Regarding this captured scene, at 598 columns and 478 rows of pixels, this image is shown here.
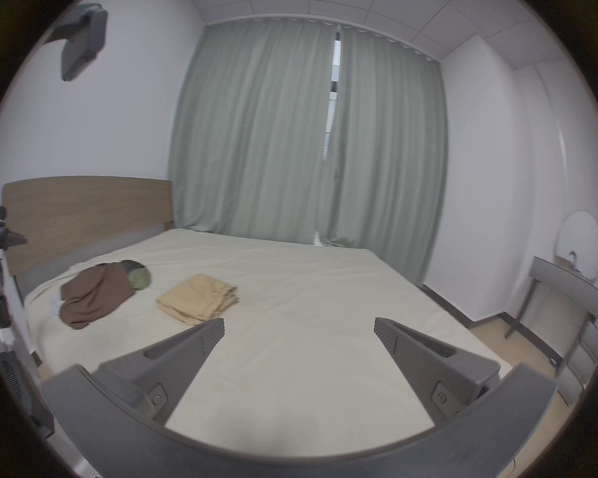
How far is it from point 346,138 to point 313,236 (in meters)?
0.941

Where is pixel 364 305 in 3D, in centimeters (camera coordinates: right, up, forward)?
(27.9, -27.6, 62.6)

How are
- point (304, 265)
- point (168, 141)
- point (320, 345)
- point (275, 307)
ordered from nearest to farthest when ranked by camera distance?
point (320, 345) < point (275, 307) < point (304, 265) < point (168, 141)

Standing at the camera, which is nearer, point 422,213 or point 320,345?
point 320,345

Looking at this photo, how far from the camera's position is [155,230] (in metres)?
1.162

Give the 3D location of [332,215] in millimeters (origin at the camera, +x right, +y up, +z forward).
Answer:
(316, 224, 1476)

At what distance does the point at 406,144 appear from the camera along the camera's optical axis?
123.3 cm

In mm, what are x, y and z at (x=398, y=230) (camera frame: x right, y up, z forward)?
(993, 95, 1455)

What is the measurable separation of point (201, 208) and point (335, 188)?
1260 mm

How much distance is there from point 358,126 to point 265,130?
2.698 feet

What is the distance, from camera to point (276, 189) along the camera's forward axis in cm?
138.6

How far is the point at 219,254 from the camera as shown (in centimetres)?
97.1

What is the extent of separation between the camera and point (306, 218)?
57.22 inches

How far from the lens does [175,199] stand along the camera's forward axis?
4.321 feet

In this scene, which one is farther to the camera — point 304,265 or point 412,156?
point 412,156

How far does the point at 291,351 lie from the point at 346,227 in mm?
1245

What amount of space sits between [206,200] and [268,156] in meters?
0.704

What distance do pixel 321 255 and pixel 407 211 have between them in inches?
39.35

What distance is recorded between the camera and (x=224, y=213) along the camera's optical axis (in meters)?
1.416

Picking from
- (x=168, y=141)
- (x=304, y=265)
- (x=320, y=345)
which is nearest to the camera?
(x=320, y=345)

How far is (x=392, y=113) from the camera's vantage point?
1162mm

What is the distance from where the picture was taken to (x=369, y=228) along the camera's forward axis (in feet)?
4.938

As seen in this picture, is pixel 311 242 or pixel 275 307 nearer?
pixel 275 307
